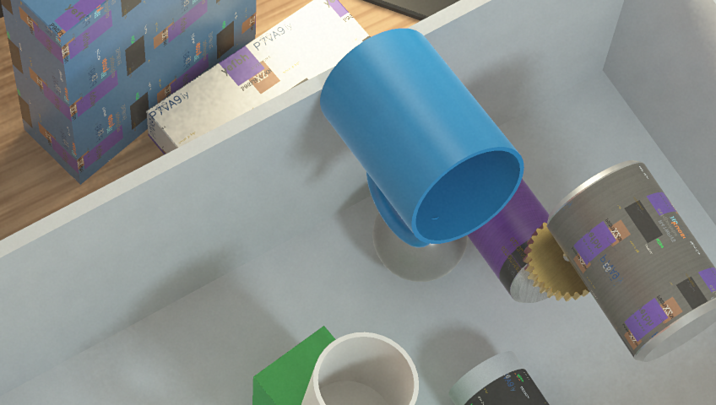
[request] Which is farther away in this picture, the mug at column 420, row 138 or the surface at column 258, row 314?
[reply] the surface at column 258, row 314
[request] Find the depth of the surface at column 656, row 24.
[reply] 5.3 feet
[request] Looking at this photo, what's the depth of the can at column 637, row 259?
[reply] 4.8 feet
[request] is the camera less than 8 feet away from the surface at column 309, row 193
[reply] yep
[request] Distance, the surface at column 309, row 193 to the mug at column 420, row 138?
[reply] 0.7 feet
